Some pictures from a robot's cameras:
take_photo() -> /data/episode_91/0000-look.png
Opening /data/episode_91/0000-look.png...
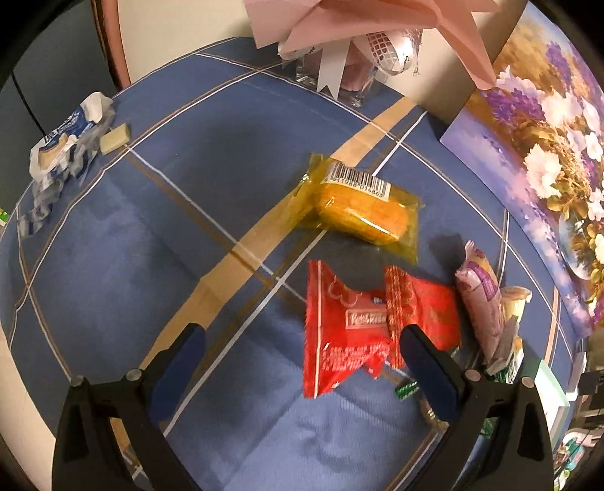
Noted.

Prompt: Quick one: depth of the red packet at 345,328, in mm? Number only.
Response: 116

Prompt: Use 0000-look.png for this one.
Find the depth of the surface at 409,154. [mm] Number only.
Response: 240

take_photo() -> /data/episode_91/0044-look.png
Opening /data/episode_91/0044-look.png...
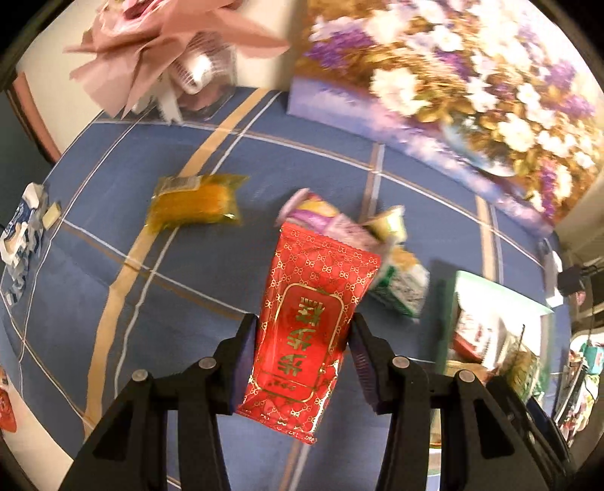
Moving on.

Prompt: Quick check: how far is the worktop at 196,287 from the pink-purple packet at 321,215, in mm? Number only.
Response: 138

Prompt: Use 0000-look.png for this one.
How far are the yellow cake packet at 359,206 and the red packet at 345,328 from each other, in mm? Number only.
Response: 87

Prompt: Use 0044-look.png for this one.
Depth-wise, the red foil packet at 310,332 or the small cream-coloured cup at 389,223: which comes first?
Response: red foil packet

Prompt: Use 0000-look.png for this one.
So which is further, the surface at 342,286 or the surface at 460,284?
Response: surface at 460,284

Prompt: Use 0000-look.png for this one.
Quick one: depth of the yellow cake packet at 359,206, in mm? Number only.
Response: 158

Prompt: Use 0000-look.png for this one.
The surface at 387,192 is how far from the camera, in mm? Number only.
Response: 159

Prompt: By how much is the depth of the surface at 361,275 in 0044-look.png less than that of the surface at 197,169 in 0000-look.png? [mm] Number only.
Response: 74

